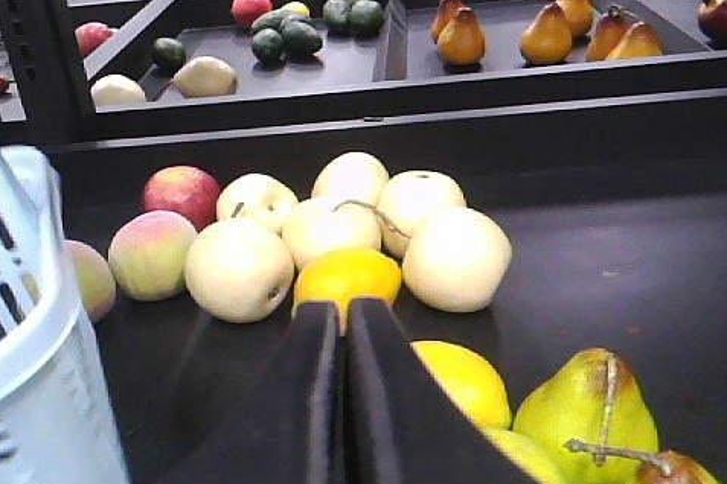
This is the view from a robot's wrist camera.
Is the end effector offset to the right relative to the lemon?
No.
Can you tell me whether moving the gripper 48 cm forward would bring its fingertips beyond the lemon?
Yes.
